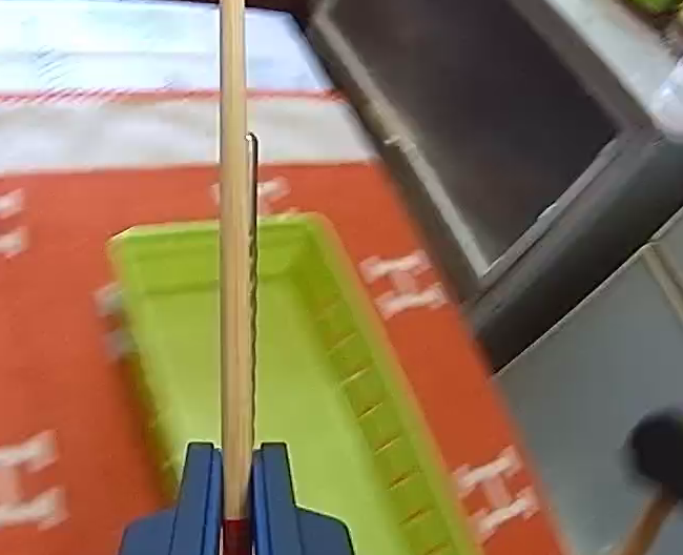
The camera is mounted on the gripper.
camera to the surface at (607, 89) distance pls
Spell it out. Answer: sixty-five centimetres
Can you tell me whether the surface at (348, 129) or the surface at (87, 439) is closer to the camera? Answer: the surface at (87, 439)
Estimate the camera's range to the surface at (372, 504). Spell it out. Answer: thirty-two centimetres
